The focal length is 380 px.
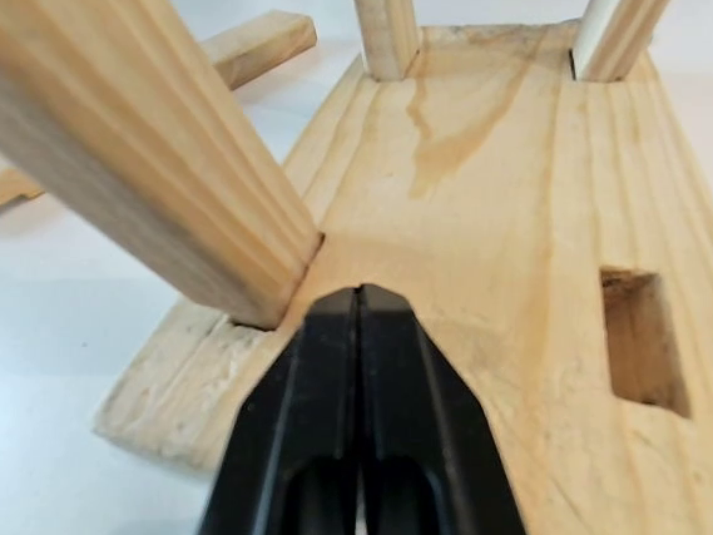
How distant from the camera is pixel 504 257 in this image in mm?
108

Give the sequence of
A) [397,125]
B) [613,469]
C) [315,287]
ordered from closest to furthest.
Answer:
[613,469], [315,287], [397,125]

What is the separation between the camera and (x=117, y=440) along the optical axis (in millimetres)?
84

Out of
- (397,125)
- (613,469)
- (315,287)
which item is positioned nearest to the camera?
(613,469)

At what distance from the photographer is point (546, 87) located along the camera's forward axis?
0.165 meters

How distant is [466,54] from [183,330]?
0.589 ft

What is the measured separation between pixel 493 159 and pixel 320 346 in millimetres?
99

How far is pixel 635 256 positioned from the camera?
0.106 meters

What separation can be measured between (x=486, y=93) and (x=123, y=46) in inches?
5.63

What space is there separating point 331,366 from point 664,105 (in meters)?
0.167

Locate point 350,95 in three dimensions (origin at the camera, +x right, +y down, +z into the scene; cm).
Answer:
(-0.3, -7.8, 17.7)

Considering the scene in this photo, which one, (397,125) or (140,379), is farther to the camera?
(397,125)

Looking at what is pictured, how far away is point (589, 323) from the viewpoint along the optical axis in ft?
0.307

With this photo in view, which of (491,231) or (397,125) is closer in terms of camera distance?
(491,231)

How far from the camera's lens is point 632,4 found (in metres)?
0.141

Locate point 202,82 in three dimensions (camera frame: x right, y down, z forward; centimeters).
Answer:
(-3.0, -3.6, 7.5)

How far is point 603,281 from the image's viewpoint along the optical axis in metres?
0.105

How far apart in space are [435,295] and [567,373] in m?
0.035

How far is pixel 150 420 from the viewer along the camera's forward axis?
0.278ft

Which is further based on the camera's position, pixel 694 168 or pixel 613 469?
pixel 694 168

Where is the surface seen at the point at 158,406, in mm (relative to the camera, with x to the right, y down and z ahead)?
(-47, 33, 87)

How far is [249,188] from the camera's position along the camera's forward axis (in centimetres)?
8.5

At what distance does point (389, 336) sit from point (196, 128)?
5.4 cm
